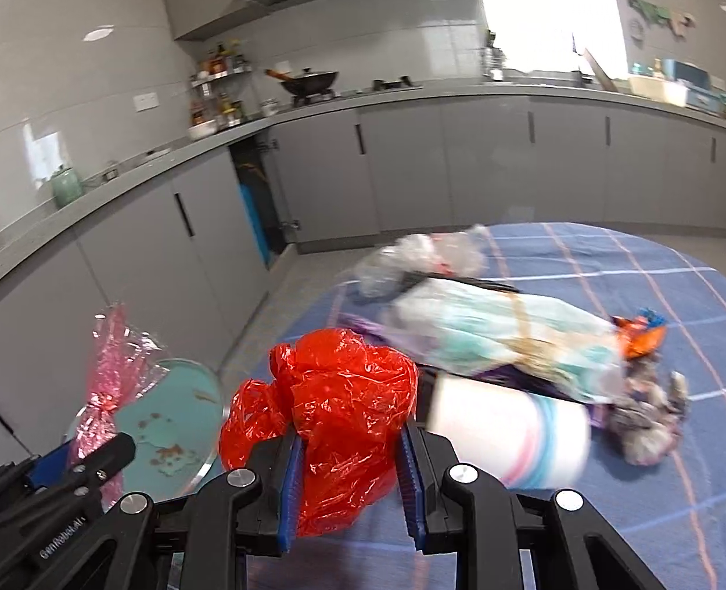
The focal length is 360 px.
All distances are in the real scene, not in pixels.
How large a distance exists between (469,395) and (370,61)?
7.103 ft

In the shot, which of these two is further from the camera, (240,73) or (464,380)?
(240,73)

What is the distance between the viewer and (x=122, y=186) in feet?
2.319

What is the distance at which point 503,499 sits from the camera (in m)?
0.064

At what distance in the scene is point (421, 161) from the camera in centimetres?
159.8

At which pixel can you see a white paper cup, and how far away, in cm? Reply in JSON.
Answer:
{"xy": [514, 438], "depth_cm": 15.8}

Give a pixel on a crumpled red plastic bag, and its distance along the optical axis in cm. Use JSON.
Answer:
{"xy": [344, 410], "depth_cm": 9.9}

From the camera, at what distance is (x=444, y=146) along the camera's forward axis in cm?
154.0

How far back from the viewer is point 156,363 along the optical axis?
201 mm

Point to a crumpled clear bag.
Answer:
(421, 259)

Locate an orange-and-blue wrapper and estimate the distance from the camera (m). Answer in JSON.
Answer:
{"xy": [641, 334], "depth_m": 0.226}

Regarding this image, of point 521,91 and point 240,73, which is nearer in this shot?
point 521,91

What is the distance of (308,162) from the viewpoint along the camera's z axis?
65.37 inches

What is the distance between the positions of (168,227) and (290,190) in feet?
3.025

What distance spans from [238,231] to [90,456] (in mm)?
1276

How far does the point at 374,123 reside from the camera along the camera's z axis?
1.523 meters

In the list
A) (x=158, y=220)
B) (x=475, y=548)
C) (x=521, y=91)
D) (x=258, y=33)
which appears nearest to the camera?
(x=475, y=548)

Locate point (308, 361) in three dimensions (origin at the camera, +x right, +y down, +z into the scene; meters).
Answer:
(-0.018, 0.022, 0.116)

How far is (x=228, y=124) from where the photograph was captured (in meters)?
1.865

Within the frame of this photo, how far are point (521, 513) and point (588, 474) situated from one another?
16.3 cm

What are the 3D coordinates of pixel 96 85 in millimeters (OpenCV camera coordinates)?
(-1145, -962, 1048)
